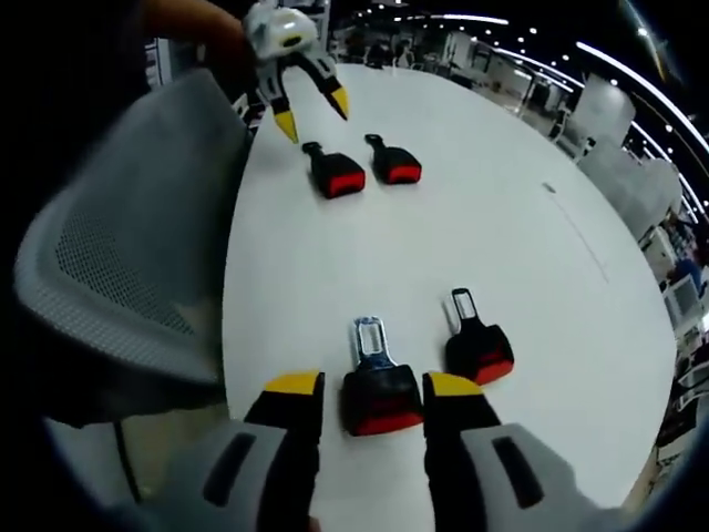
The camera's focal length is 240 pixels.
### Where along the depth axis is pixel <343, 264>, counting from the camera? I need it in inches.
About 8.6 inches

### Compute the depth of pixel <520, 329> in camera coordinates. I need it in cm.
About 19.5 centimeters

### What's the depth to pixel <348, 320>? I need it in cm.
About 18.9 centimeters

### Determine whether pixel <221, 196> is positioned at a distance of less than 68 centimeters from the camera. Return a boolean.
True

